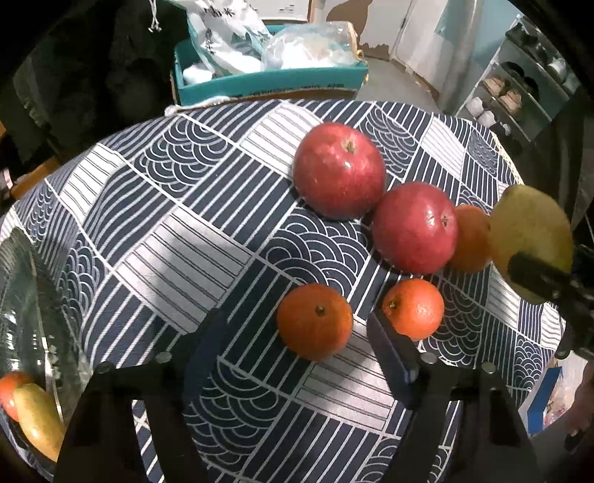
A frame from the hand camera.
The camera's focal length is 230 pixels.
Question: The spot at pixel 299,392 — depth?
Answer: The spot at pixel 299,392 sits 132 millimeters from the camera.

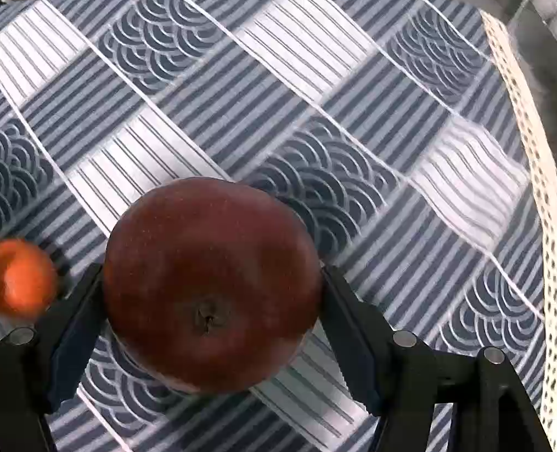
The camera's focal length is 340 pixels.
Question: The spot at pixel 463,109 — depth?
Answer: The spot at pixel 463,109 sits 211 millimeters from the camera.

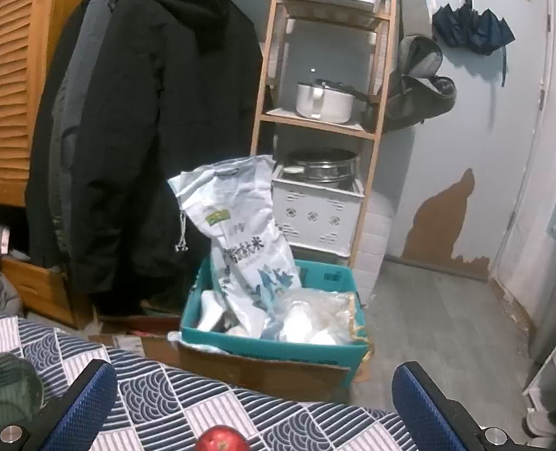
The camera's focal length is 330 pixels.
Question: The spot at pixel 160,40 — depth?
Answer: The spot at pixel 160,40 sits 589 millimeters from the camera.

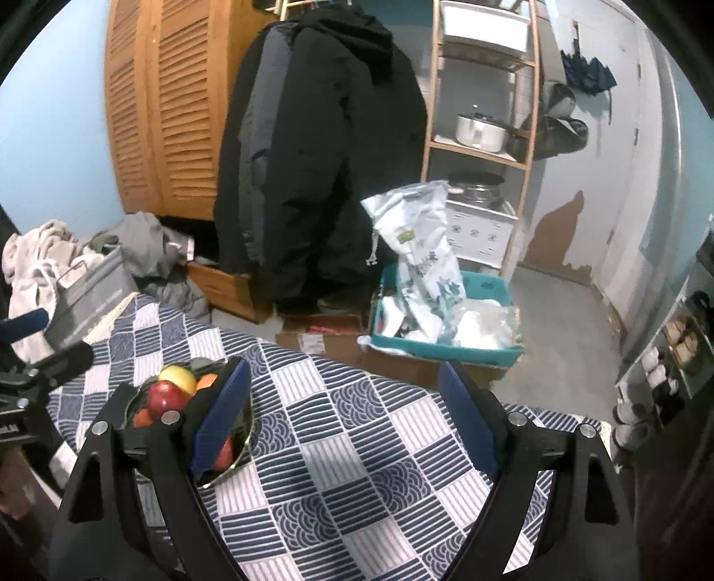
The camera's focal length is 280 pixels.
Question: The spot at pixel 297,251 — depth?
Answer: The spot at pixel 297,251 sits 646 millimeters from the camera.

